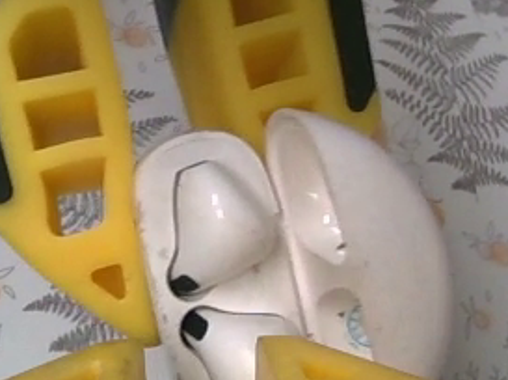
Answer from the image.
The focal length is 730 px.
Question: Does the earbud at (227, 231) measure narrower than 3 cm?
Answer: yes

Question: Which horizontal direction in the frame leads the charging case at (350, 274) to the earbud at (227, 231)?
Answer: left

